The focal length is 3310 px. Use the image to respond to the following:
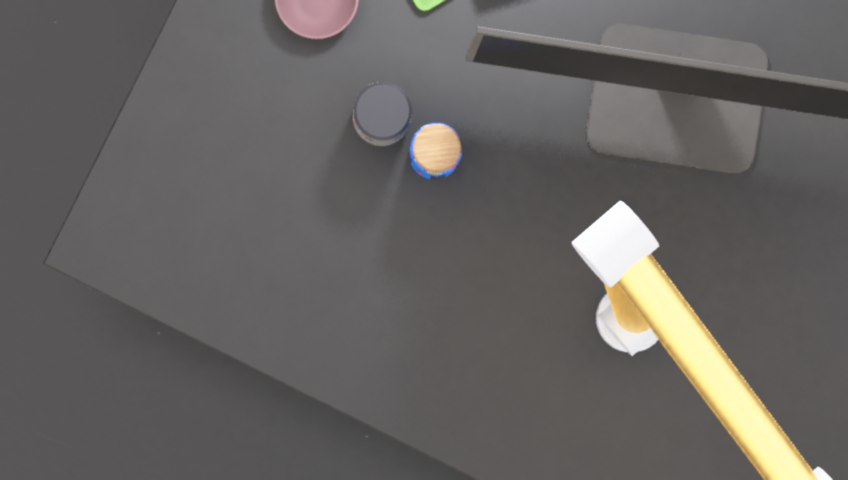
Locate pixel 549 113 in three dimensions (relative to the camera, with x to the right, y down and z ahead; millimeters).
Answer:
(162, -163, 4273)

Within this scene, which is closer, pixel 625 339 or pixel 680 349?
pixel 680 349

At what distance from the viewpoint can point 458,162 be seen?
4160 mm

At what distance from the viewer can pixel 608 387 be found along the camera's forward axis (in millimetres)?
4261

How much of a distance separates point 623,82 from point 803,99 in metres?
0.245

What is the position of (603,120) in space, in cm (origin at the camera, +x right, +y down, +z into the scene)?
(23.1, -15.4, 426.4)

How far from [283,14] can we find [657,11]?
48.4 cm

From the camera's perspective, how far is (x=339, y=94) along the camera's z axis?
4267 mm

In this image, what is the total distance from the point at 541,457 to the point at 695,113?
486mm

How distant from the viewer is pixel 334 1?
14.002ft

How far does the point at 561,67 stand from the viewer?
4059mm

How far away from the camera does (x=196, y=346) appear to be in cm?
490.8

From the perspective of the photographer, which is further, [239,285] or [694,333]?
[239,285]

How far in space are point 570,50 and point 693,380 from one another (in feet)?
1.349

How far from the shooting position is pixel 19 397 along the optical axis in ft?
16.071

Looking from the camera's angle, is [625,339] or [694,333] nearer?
[694,333]

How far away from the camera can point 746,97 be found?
13.399ft
